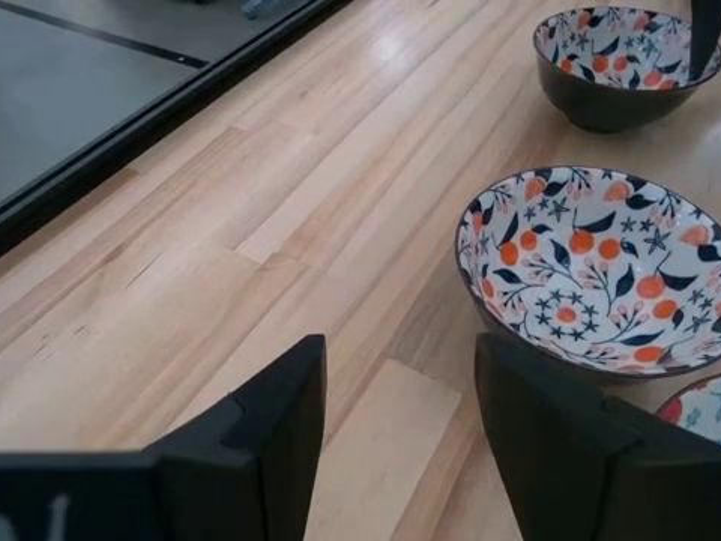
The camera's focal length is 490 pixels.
Tell me the distance from the viewpoint to the point at (475, 406).
Options: 22.8 cm | 4.6 cm | 7.8 cm | 13.3 cm
22.8 cm
Which has the larger distance to the camera, the point at (532, 235) or the point at (466, 108)?
Options: the point at (466, 108) | the point at (532, 235)
the point at (466, 108)
How far from the camera would you say the point at (636, 152) is?
Options: 101.8 cm | 175.6 cm | 59.0 cm | 34.2 cm
34.2 cm
What's the depth to the point at (147, 429)?
Options: 39.9 cm | 22.9 cm | 7.5 cm | 13.1 cm
22.9 cm
